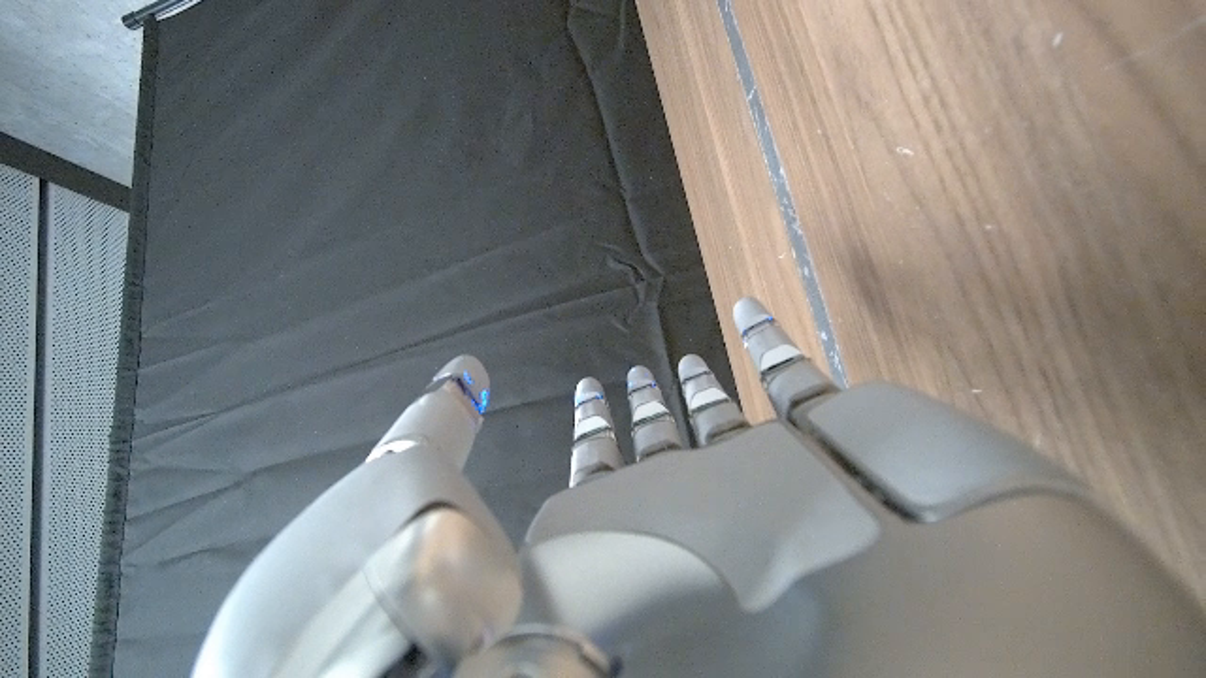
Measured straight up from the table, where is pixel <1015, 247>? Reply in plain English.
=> Its height is 0.000 m.
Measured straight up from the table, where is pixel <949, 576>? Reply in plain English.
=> It's 0.085 m up.
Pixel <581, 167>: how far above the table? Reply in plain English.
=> Its height is 0.122 m.
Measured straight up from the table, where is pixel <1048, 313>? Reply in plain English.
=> Its height is 0.000 m.
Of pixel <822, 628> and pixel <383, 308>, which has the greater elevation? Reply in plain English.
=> It's pixel <383, 308>.
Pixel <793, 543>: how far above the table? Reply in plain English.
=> It's 0.099 m up.
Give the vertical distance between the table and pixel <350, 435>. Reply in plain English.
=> Its height is 0.483 m.
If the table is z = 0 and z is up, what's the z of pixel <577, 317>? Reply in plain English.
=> Its height is 0.168 m.
